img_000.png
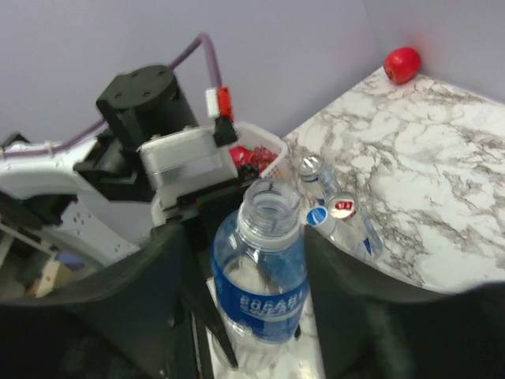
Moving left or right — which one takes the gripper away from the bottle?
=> left
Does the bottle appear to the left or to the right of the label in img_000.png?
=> right
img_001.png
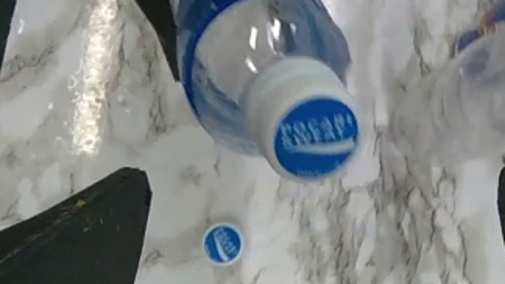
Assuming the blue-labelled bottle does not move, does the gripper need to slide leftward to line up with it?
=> yes
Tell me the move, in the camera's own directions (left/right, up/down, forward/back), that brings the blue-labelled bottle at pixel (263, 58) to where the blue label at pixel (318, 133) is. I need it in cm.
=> 1.8 cm to the right / 2.2 cm down / 2.8 cm back
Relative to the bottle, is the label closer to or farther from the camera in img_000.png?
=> closer
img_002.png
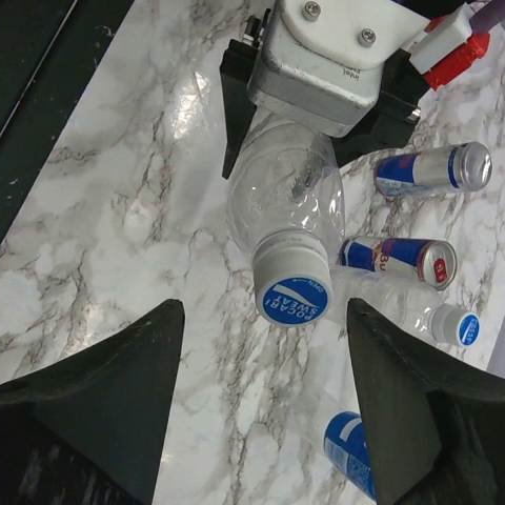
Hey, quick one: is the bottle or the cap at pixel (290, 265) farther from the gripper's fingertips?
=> the bottle
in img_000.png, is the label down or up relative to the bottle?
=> down
